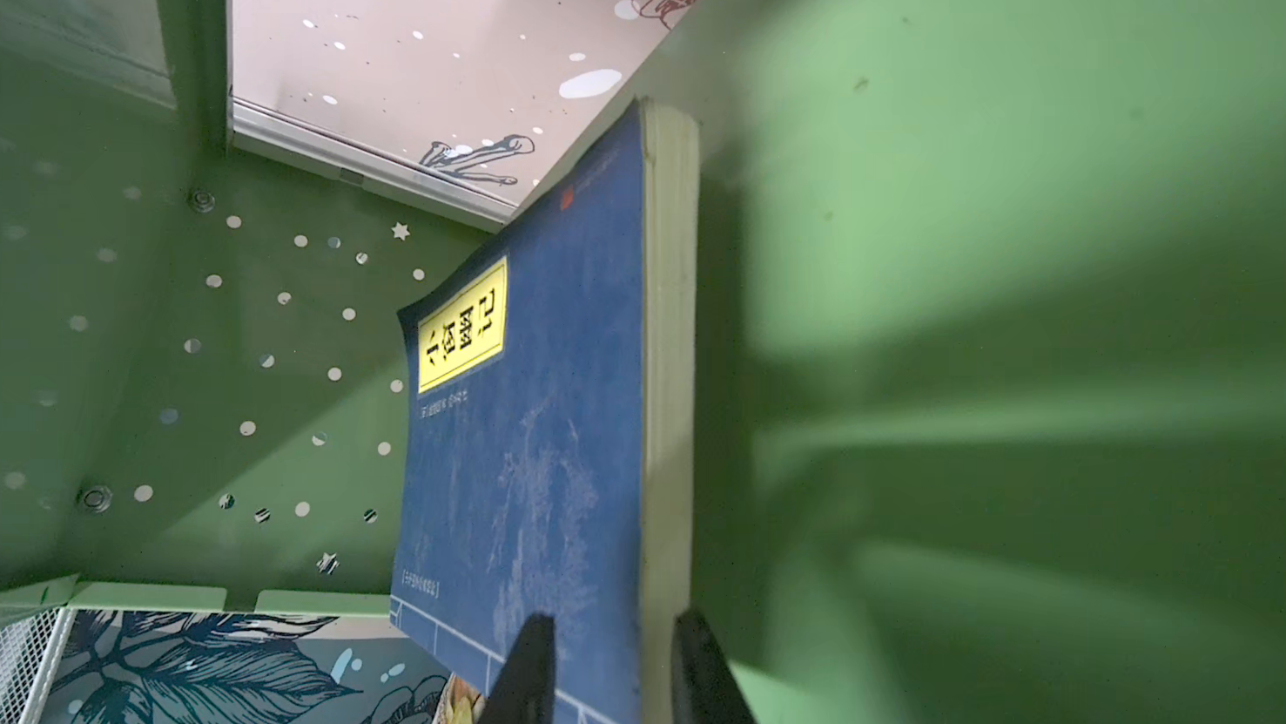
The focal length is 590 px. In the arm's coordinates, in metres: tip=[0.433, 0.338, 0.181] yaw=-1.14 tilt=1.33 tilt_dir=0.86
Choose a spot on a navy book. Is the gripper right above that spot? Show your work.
Navy book: at (554, 336)
Where the gripper would land: (785, 655)
Gap right in the image ≈ -0.027 m
Gap up in the image ≈ 0.068 m
Image right, in the arm's axes = (cos(yaw), sin(yaw)) = (cos(-1.14), sin(-1.14)) = (0.418, -0.909)
Image up, in the arm's axes = (-sin(yaw), cos(yaw)) = (0.909, 0.418)
Move = gap right × image right + gap up × image up = -0.027 × (0.418, -0.909) + 0.068 × (0.909, 0.418) = (0.051, 0.053) m
Goal = tip + move = (0.433, 0.338) + (0.051, 0.053) = (0.484, 0.391) m
Length of the move = √(0.051² + 0.053²) = 0.074 m
Lined up (within 0.02 m)? 0.074 ≥ 0.02, so no
